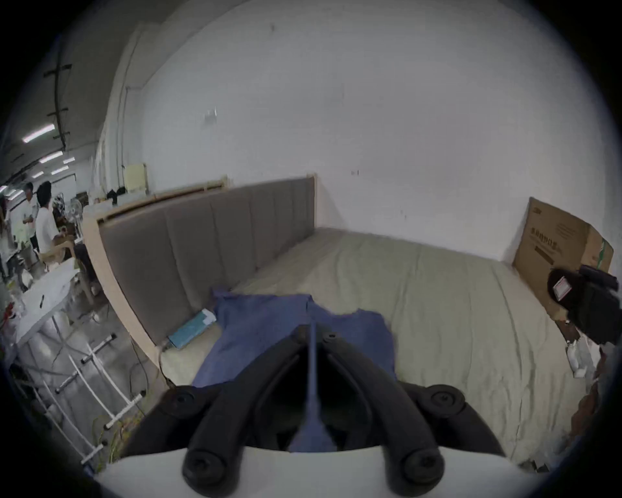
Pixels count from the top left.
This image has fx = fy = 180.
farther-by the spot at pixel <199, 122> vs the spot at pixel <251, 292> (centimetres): 73.0
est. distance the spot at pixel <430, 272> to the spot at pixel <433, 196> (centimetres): 50.3
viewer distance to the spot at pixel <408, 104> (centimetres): 75.4
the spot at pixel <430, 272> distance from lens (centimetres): 72.3
